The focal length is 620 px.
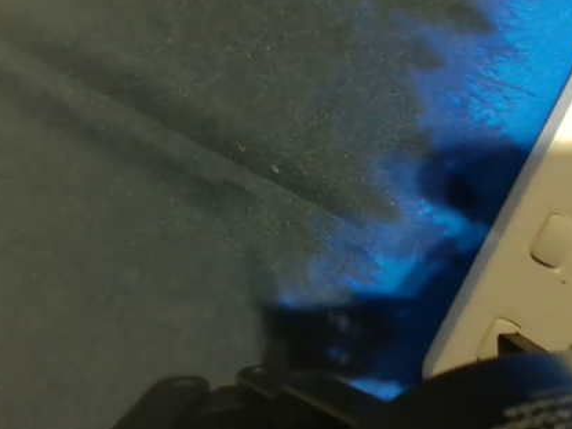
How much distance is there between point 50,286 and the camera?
26.8cm

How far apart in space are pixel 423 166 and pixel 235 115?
80 mm

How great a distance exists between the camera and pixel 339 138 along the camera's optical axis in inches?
10.00

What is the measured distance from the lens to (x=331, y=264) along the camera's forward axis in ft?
0.844

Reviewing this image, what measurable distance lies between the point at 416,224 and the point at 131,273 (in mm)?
121

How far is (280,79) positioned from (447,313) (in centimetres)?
11.7

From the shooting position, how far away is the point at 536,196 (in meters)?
0.225

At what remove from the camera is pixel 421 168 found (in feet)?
0.827

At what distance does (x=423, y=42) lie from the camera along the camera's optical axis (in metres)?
0.249

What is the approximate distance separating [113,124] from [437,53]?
0.447 ft

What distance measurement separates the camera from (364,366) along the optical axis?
0.259 meters

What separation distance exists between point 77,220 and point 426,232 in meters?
0.146

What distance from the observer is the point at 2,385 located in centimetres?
27.2

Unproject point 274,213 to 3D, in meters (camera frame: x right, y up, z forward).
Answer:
(-0.005, 0.001, 0.258)

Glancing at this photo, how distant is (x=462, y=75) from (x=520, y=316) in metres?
0.096

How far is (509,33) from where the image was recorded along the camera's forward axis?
0.246 metres

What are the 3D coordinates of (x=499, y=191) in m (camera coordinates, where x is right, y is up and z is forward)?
(0.086, 0.009, 0.250)

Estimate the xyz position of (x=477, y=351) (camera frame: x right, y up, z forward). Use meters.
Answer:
(0.071, -0.050, 0.231)
